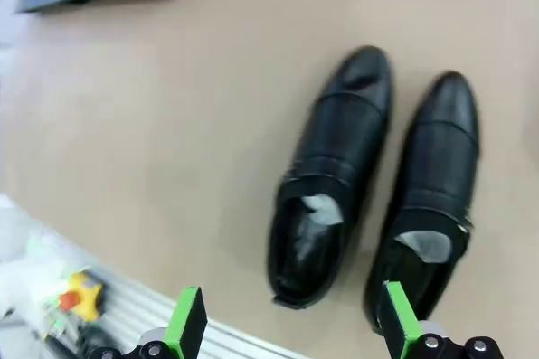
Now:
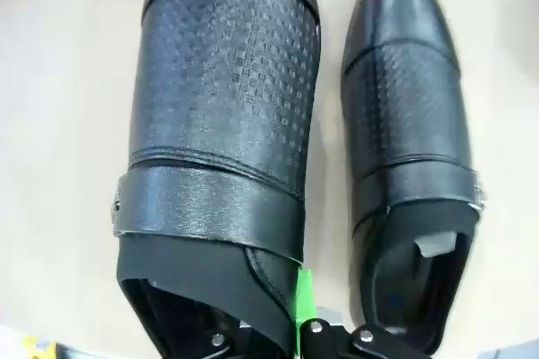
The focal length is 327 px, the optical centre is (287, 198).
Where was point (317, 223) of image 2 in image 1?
[363, 235]
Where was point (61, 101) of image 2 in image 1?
[217, 99]
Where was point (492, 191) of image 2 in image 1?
[495, 251]
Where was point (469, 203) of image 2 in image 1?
[459, 224]
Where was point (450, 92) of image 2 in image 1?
[467, 160]
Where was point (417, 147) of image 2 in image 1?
[435, 183]
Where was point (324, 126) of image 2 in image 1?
[385, 170]
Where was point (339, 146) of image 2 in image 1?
[392, 186]
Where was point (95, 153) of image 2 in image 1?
[230, 141]
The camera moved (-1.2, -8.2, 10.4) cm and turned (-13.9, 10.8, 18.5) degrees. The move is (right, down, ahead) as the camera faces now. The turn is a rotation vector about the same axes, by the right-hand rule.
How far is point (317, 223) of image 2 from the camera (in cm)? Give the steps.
In image 1: (363, 235)
Lens distortion: small
Without the rotation = (363, 235) rotated by (13.9, -10.8, -18.5) degrees = (296, 141)
Disparity in y = 141 - 223 = -82 px
Pixels from centre = 141 - 198 = -57 px
Depth = (focal length * move down - pixels from centre * move ahead) / disparity = (327 * (-8.2) - (-57) * 10.4) / (-82) = (-2681.4 - (-592.8)) / (-82) = -2088.6 / (-82) = 25.5 cm
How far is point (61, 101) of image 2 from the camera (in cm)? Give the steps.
In image 1: (217, 99)
Lens distortion: too large to triangulate
Depth by eye ~ 21.9 cm
